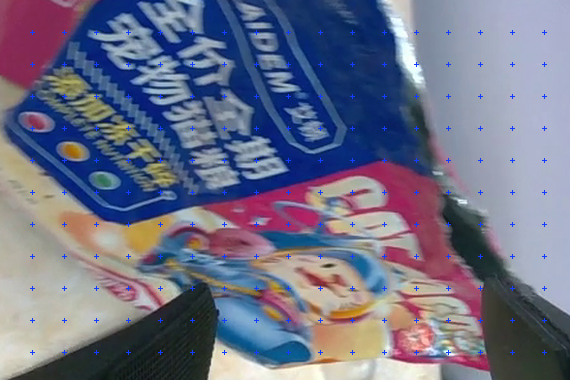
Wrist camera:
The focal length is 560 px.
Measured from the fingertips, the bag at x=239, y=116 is 0.108 m away.
